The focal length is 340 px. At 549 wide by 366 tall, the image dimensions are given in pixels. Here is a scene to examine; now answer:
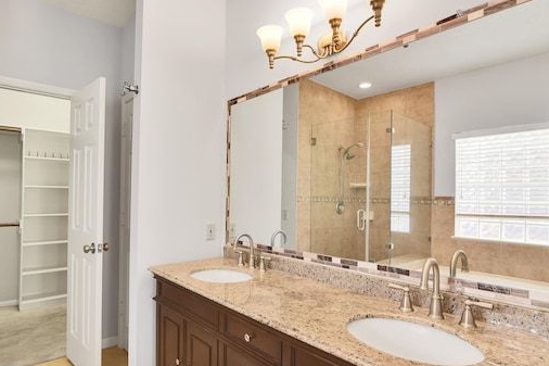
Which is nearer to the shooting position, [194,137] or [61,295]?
[194,137]

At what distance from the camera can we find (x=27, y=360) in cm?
253

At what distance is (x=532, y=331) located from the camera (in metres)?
1.14

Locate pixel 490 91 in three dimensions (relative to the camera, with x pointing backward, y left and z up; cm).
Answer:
(-131, -80, 34)

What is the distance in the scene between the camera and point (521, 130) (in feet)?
4.03

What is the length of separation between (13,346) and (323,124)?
10.4ft

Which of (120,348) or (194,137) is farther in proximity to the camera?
(120,348)

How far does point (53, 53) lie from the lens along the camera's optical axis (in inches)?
105

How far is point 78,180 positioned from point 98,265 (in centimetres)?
71

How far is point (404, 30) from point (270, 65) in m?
0.71

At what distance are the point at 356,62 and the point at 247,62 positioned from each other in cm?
89

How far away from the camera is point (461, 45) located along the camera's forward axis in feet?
4.59

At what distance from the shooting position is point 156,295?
206 cm

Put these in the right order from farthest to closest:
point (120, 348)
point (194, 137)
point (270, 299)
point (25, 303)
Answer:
point (25, 303)
point (120, 348)
point (194, 137)
point (270, 299)

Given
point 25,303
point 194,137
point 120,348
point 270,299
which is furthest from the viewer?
point 25,303

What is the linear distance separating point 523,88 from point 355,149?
2.37 ft

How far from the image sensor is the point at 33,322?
3.29m

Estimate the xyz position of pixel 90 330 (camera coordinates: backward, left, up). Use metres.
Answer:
(-2.23, 1.27, -1.02)

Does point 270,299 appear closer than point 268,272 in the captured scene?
Yes

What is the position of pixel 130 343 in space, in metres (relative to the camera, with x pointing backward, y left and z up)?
(-2.07, 0.92, -1.02)

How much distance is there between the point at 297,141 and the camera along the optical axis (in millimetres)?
2054

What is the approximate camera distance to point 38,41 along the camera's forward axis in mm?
2596

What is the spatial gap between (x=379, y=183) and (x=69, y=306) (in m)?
2.53
